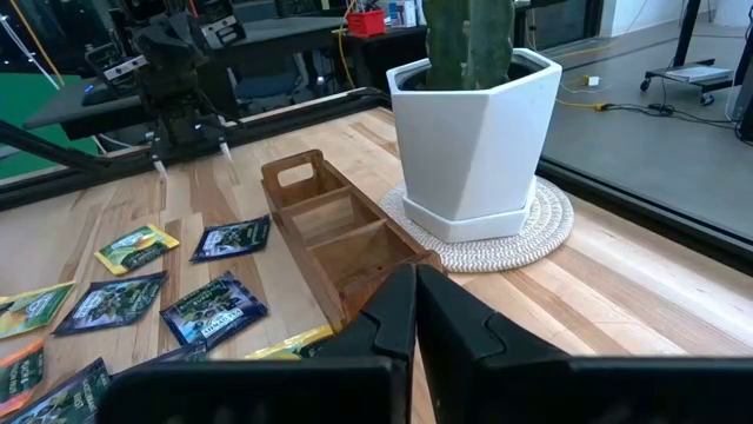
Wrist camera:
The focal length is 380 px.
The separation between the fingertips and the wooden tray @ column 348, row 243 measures 20 cm.
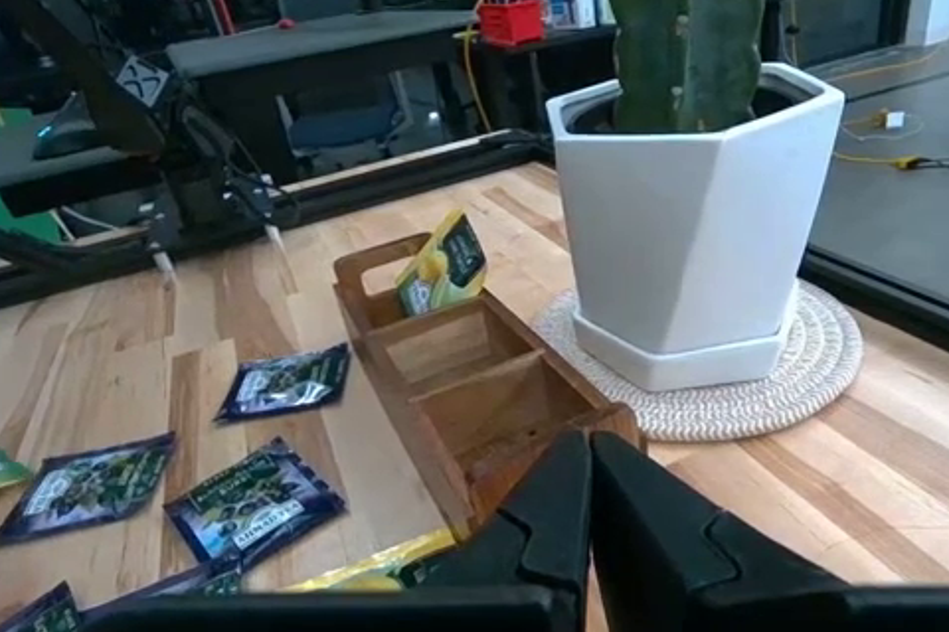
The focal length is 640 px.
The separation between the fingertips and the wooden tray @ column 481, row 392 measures 20 cm.
